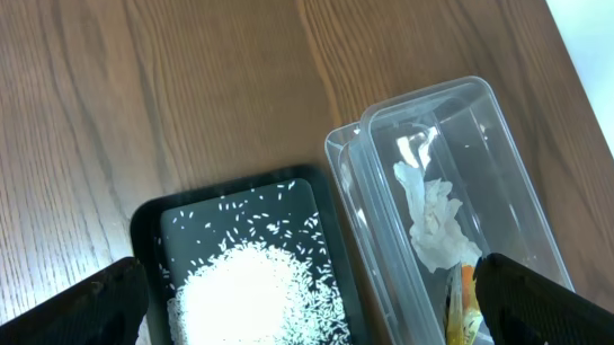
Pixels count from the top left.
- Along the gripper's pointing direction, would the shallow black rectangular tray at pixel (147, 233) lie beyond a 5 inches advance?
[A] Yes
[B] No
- A
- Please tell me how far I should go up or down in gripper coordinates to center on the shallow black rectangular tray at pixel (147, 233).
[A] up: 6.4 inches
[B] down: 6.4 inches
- B
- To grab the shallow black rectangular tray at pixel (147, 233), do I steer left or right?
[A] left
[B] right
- A
